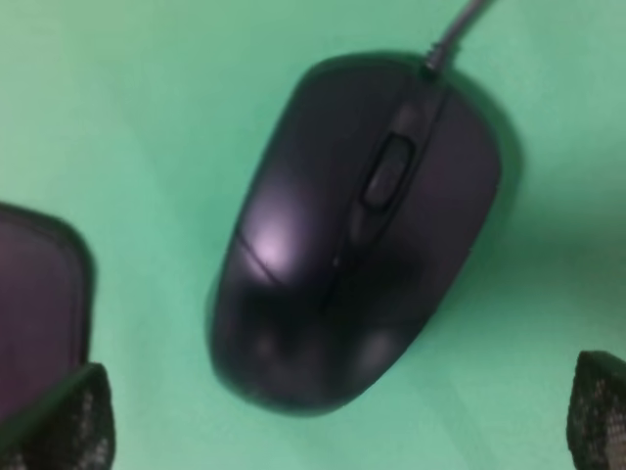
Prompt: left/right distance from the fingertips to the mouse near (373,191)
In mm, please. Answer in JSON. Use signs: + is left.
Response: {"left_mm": -11}

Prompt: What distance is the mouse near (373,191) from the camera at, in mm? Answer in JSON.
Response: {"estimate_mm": 145}

